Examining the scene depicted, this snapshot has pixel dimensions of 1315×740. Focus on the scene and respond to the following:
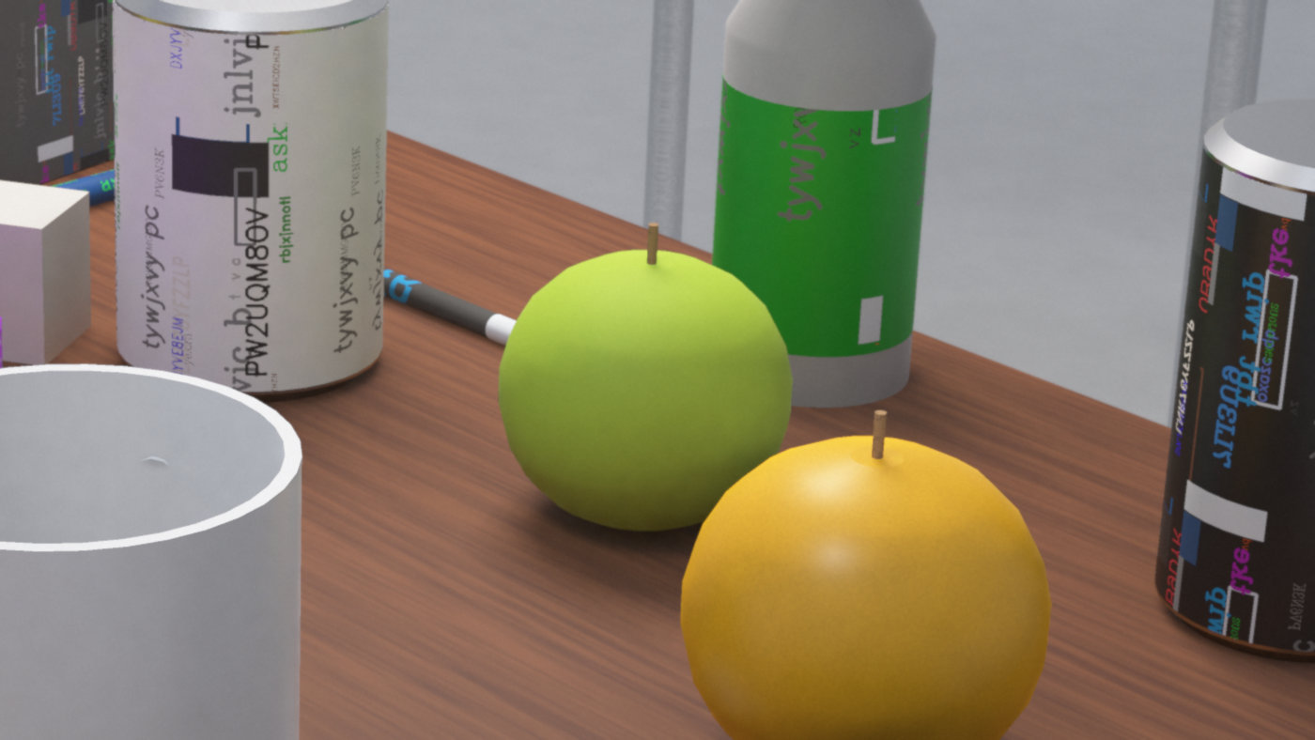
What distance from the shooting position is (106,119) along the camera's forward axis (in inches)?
43.34

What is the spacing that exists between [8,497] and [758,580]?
15.5 centimetres

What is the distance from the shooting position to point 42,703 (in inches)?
23.03

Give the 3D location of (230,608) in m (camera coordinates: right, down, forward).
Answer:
(-0.075, 0.042, 0.596)

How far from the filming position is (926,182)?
121.47 inches

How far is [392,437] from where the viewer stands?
35.62 inches

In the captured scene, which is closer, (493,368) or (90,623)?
(90,623)

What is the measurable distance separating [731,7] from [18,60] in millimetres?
2579

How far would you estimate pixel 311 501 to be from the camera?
863mm

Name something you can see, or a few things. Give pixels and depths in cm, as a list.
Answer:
- mug (150, 599): 58.4 cm

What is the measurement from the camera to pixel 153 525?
26.04 inches

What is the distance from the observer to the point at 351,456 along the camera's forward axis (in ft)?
2.924

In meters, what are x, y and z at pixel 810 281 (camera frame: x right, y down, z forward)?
(0.042, -0.024, 0.925)

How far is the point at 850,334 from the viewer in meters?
0.932

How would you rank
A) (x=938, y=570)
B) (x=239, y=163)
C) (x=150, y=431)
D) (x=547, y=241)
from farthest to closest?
(x=547, y=241), (x=239, y=163), (x=938, y=570), (x=150, y=431)

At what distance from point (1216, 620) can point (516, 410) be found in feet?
0.583

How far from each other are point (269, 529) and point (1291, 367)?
0.277m

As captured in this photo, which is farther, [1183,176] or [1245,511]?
[1183,176]
